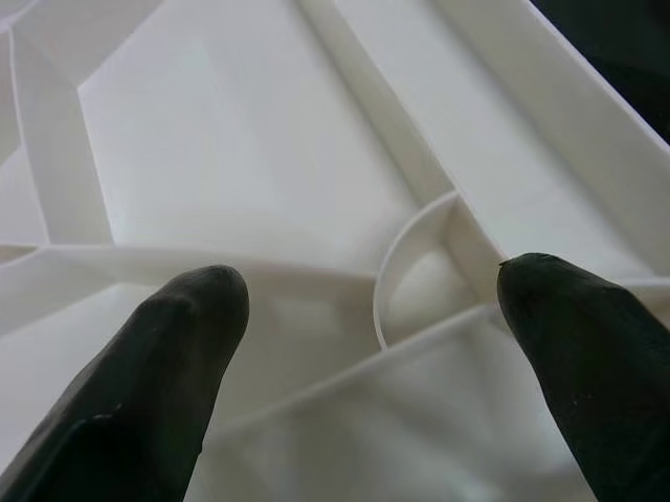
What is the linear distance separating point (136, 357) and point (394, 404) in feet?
0.261

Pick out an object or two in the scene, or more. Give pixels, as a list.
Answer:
- curved rib (403, 252)

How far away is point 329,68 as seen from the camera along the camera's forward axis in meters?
0.185

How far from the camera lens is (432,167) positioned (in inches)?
5.66

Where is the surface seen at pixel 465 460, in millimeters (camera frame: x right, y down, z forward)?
(34, 58, 117)

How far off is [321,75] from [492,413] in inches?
5.77

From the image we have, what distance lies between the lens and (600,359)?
0.066 m

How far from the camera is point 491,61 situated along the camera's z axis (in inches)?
6.57

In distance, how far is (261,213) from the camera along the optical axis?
0.549ft

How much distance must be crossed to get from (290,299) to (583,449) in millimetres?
92

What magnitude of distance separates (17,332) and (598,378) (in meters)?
0.181

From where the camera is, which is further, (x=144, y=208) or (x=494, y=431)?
(x=144, y=208)

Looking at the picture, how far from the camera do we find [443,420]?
12.0 cm

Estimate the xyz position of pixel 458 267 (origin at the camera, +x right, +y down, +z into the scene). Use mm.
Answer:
(37, 5, 133)

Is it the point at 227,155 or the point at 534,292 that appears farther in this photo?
the point at 227,155

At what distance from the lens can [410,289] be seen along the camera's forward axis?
5.23 inches

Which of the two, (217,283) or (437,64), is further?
(437,64)

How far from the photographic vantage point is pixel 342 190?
0.163 m
